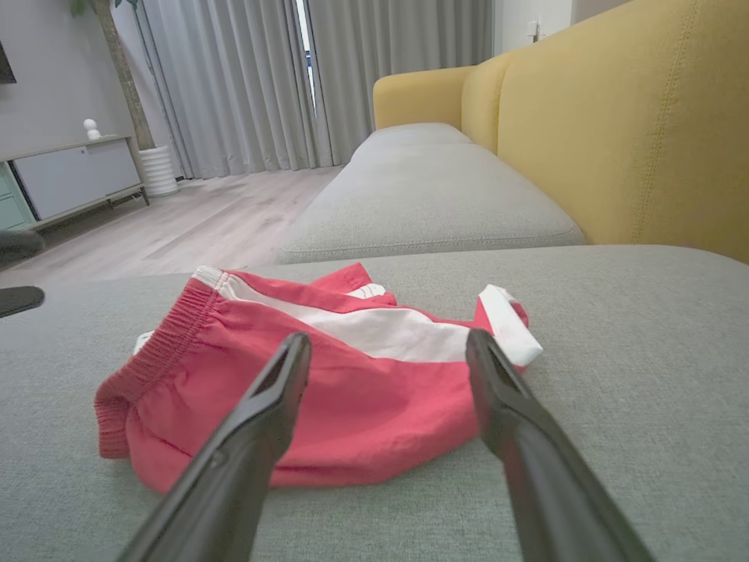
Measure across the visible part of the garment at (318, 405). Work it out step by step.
Real size ≈ 12.7 cm
Edges: (314, 281), (322, 486)
Size in the image = √((322 - 314)² + (486 - 281)²) = 205 px
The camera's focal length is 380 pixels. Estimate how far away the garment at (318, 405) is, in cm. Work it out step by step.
Depth = focal length · real size / size in the image = 380 · 12.7 / 205 = 23.5 cm
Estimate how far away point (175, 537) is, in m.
0.058
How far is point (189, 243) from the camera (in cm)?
193.7
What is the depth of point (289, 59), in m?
3.299
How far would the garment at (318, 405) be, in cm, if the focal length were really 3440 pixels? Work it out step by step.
Depth = focal length · real size / size in the image = 3440 · 12.7 / 205 = 213.1 cm
